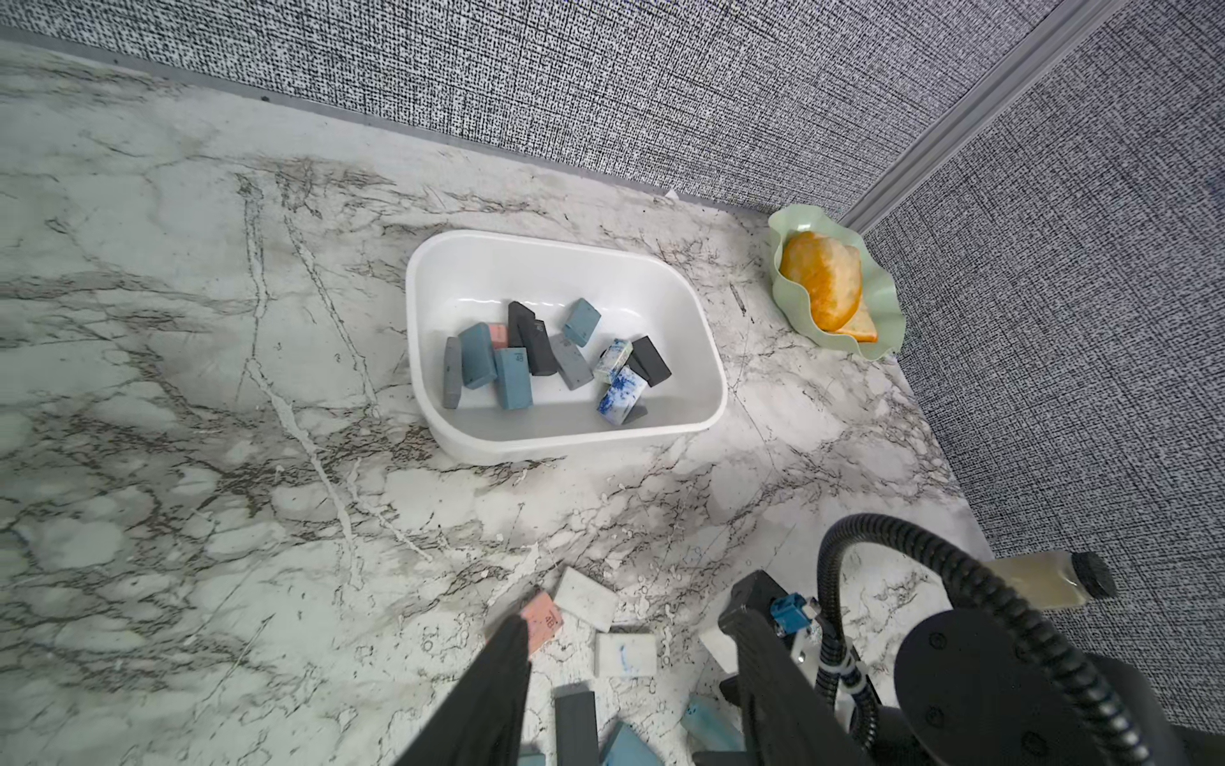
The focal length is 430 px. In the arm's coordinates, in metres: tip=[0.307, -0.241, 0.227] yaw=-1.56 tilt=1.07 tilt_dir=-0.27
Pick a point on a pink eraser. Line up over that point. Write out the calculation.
Pink eraser: at (542, 615)
Going straight down, the gripper lands at: (467, 651)
Error right in the image ≈ 0.042 m
Error up in the image ≈ 0.020 m
Image right, in the arm's axes = (cos(yaw), sin(yaw)) = (cos(-1.56), sin(-1.56)) = (0.011, -1.000)
Image up, in the arm's axes = (-sin(yaw), cos(yaw)) = (1.000, 0.011)
Move = error right × image right + error up × image up = 0.042 × (0.011, -1.000) + 0.020 × (1.000, 0.011) = (0.020, -0.042) m
New position = tip + move = (0.307, -0.241) + (0.020, -0.042) = (0.327, -0.283) m
Length of the move = √(0.020² + (-0.042)²) = 0.047 m
Lined up before moving (within 0.02 m)? 0.047 ≥ 0.02, so no
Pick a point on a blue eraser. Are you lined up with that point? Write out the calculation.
Blue eraser: at (512, 357)
Going straight down, the gripper lands at: (467, 651)
Error right in the image ≈ -0.005 m (as if seen from straight overhead; perspective puts the point's pixel right of the landing spot)
Error up in the image ≈ 0.180 m
Image right, in the arm's axes = (cos(yaw), sin(yaw)) = (cos(-1.56), sin(-1.56)) = (0.011, -1.000)
Image up, in the arm's axes = (-sin(yaw), cos(yaw)) = (1.000, 0.011)
Move = error right × image right + error up × image up = -0.005 × (0.011, -1.000) + 0.180 × (1.000, 0.011) = (0.180, 0.007) m
New position = tip + move = (0.307, -0.241) + (0.180, 0.007) = (0.487, -0.234) m
Length of the move = √(0.180² + 0.007²) = 0.180 m
Lined up (within 0.02 m)? 0.180 ≥ 0.02, so no
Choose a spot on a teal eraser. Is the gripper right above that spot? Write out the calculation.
Teal eraser: at (474, 339)
Going straight down, the gripper lands at: (467, 651)
Error right in the image ≈ -0.034 m
Error up in the image ≈ 0.192 m
Image right, in the arm's axes = (cos(yaw), sin(yaw)) = (cos(-1.56), sin(-1.56)) = (0.011, -1.000)
Image up, in the arm's axes = (-sin(yaw), cos(yaw)) = (1.000, 0.011)
Move = error right × image right + error up × image up = -0.034 × (0.011, -1.000) + 0.192 × (1.000, 0.011) = (0.192, 0.036) m
New position = tip + move = (0.307, -0.241) + (0.192, 0.036) = (0.499, -0.205) m
Length of the move = √(0.192² + 0.036²) = 0.195 m
Lined up (within 0.02 m)? 0.195 ≥ 0.02, so no
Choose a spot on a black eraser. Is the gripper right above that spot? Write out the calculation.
Black eraser: at (648, 365)
Going straight down, the gripper lands at: (467, 651)
Error right in the image ≈ 0.120 m
Error up in the image ≈ 0.218 m
Image right, in the arm's axes = (cos(yaw), sin(yaw)) = (cos(-1.56), sin(-1.56)) = (0.011, -1.000)
Image up, in the arm's axes = (-sin(yaw), cos(yaw)) = (1.000, 0.011)
Move = error right × image right + error up × image up = 0.120 × (0.011, -1.000) + 0.218 × (1.000, 0.011) = (0.219, -0.118) m
New position = tip + move = (0.307, -0.241) + (0.219, -0.118) = (0.526, -0.359) m
Length of the move = √(0.219² + (-0.118)²) = 0.249 m
Lined up (within 0.02 m)? 0.249 ≥ 0.02, so no
